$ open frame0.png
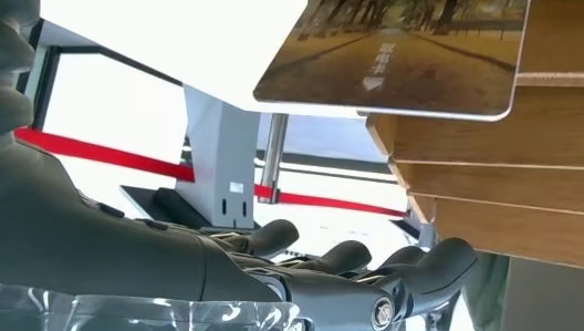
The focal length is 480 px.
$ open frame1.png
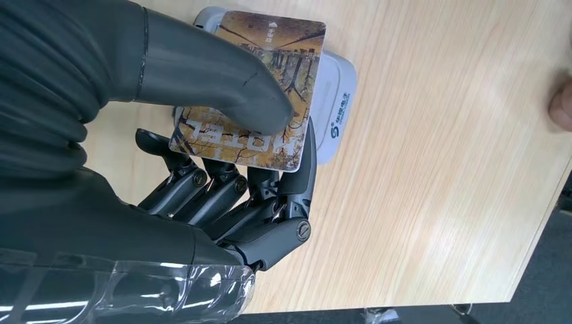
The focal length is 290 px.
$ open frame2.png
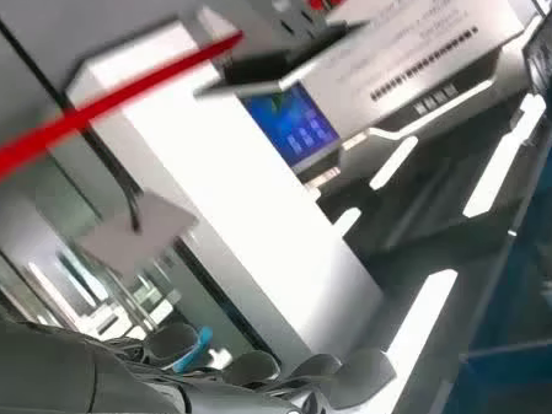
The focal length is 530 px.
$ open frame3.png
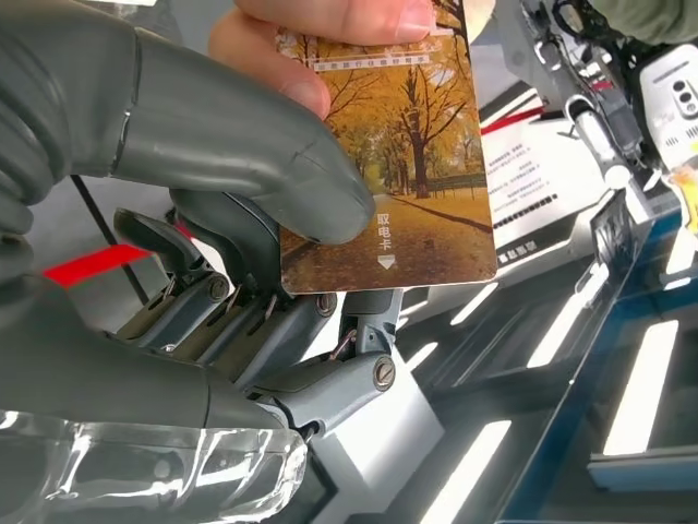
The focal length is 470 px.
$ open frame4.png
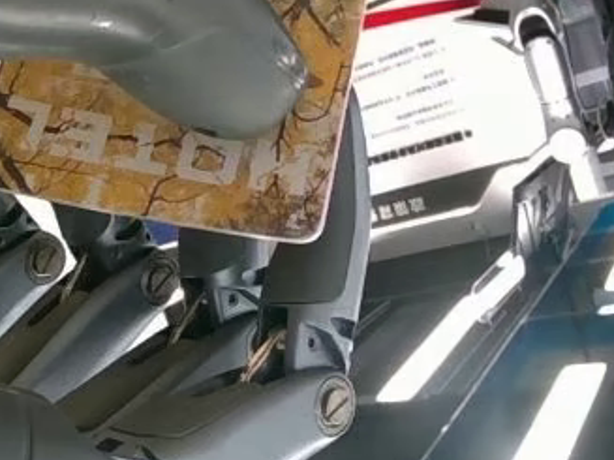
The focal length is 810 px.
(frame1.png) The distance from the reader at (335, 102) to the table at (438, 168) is 6.5 inches.
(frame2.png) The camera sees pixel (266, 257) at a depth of 139.6 inches.
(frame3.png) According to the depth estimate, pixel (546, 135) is 235.3 inches from the camera.
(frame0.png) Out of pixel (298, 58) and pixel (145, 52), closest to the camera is pixel (298, 58).
